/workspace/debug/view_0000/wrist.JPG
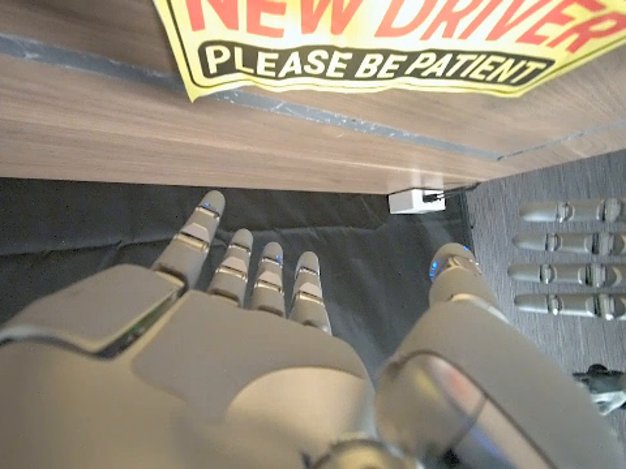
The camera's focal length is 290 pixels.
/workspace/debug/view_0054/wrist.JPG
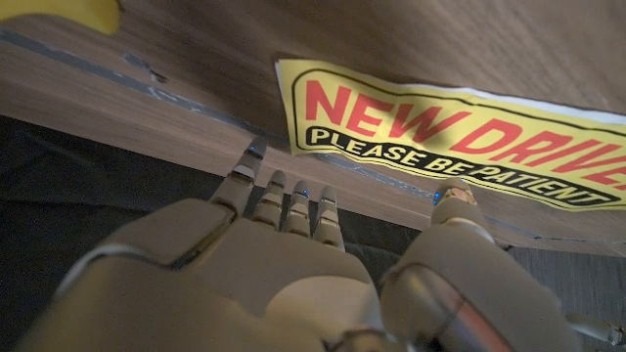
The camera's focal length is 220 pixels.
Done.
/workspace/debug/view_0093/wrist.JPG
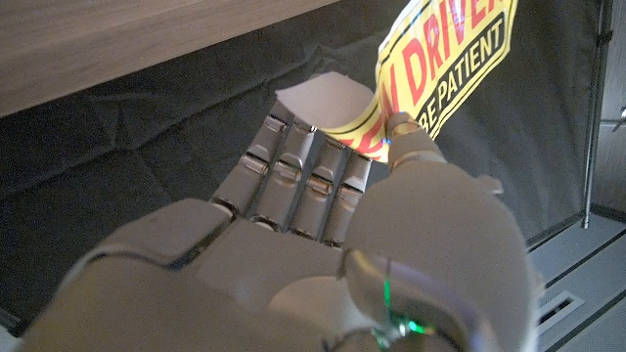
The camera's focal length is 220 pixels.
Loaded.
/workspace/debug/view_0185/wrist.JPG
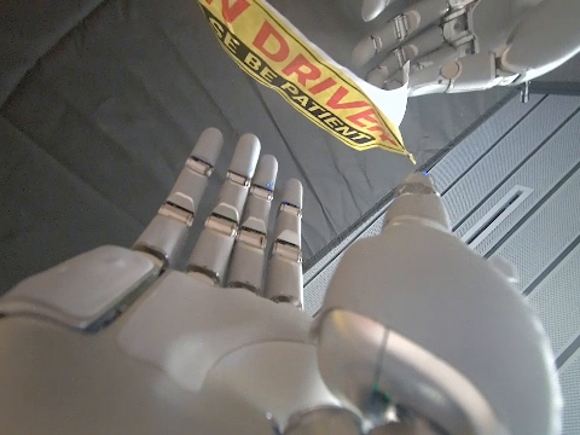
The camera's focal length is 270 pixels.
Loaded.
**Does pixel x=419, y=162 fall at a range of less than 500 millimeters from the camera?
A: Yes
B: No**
B: No

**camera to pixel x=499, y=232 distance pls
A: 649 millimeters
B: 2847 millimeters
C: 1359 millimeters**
C: 1359 millimeters

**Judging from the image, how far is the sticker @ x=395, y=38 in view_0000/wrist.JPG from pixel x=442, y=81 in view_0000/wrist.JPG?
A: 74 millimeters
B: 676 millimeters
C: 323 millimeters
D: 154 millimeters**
A: 74 millimeters

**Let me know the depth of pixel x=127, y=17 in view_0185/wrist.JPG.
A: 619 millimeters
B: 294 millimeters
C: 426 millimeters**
C: 426 millimeters

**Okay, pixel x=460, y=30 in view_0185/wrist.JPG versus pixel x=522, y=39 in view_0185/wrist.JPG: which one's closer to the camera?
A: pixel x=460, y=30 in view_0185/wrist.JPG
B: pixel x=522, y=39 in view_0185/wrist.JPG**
B: pixel x=522, y=39 in view_0185/wrist.JPG

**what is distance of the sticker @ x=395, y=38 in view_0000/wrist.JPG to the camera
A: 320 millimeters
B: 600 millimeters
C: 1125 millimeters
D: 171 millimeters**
D: 171 millimeters

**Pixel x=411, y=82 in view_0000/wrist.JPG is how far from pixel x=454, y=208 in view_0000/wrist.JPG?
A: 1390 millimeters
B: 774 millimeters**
B: 774 millimeters

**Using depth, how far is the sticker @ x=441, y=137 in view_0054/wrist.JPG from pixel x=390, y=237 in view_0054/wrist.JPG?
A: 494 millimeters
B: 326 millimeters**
A: 494 millimeters

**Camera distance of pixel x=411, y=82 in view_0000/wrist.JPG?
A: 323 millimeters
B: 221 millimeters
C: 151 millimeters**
B: 221 millimeters

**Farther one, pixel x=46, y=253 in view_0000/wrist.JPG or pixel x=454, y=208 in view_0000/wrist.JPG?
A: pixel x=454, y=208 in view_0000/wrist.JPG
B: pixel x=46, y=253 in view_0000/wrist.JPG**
A: pixel x=454, y=208 in view_0000/wrist.JPG

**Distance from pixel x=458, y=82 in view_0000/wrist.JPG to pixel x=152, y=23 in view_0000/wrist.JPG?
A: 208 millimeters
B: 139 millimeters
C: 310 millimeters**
A: 208 millimeters

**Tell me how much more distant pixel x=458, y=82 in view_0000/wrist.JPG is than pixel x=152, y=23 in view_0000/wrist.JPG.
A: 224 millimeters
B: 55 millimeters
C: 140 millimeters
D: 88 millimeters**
D: 88 millimeters

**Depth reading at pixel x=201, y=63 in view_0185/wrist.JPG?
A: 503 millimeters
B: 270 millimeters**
A: 503 millimeters

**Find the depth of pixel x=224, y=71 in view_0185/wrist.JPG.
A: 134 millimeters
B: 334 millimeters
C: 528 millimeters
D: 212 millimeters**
C: 528 millimeters

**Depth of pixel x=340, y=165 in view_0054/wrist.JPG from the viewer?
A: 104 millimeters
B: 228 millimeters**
B: 228 millimeters

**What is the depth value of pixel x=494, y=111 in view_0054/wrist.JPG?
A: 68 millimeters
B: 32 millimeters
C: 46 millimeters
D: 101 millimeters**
D: 101 millimeters

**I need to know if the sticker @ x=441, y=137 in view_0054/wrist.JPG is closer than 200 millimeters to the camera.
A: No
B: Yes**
B: Yes

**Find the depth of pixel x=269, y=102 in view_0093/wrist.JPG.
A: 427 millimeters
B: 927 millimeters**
A: 427 millimeters

